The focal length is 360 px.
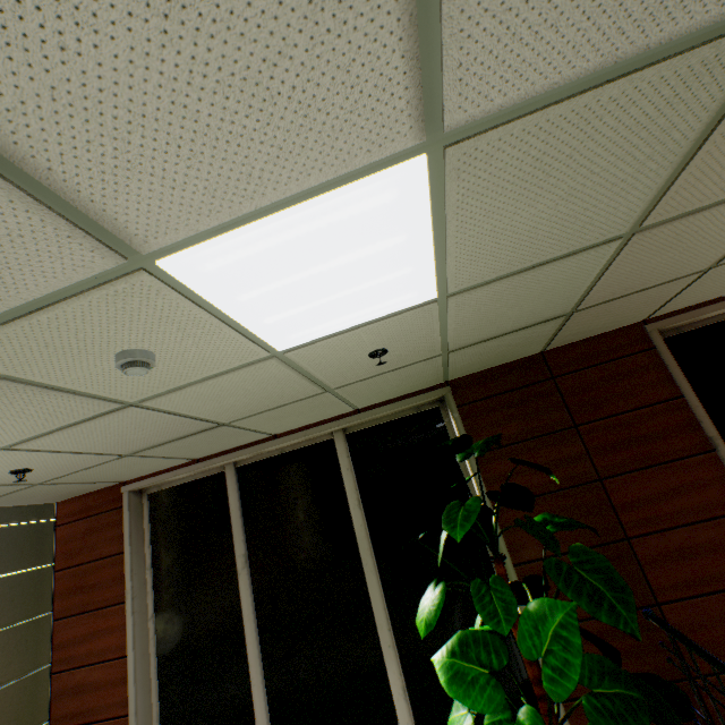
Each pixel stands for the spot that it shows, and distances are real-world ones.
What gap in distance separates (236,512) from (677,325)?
505cm

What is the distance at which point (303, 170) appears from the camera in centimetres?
103

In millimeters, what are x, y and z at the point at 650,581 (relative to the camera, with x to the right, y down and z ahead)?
(2395, 1821, 3012)

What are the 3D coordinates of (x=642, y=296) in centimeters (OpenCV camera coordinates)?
(222, -52, 287)

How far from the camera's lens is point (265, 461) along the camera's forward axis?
4.25 m

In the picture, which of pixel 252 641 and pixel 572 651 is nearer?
pixel 572 651

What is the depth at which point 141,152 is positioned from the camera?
0.87m

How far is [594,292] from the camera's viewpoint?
2.53 meters

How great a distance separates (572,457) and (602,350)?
1105 millimetres

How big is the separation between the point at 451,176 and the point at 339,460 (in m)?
3.33

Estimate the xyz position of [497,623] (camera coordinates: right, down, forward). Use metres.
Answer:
(0.76, 1.47, 2.04)

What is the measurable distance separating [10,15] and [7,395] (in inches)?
71.0

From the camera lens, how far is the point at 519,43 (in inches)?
34.0

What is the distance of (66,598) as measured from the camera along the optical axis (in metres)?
4.14

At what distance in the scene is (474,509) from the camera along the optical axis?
2.23 metres

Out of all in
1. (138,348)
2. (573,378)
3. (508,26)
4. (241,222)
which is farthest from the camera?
(573,378)

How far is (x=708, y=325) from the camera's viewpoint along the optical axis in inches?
142

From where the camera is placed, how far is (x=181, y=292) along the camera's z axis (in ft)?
4.65

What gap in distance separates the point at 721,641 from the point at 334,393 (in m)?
3.60

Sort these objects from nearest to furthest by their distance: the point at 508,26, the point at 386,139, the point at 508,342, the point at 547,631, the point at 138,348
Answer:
the point at 508,26 → the point at 386,139 → the point at 138,348 → the point at 547,631 → the point at 508,342

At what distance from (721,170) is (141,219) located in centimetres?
227

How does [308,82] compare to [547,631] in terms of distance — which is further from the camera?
[547,631]
